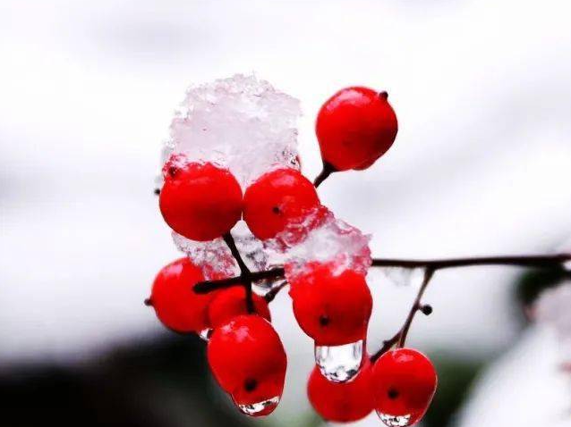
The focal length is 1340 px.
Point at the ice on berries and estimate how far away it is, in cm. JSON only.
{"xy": [236, 127], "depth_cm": 12.3}
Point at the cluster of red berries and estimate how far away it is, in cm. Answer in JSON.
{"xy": [309, 281], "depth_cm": 11.6}
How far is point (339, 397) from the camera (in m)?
0.133
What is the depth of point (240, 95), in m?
0.122
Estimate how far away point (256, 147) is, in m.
0.123
